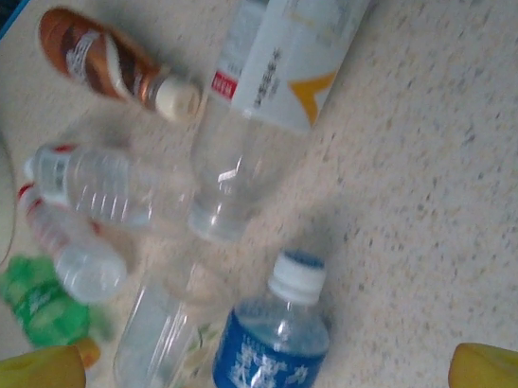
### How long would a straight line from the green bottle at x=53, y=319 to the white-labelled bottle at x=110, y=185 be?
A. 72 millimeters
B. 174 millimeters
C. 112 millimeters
B.

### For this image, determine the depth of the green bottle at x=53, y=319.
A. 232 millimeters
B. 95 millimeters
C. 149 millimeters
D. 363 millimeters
D.

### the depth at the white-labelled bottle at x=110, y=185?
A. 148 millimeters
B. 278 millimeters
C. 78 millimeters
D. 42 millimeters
B.

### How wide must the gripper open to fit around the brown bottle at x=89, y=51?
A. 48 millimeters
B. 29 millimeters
A.

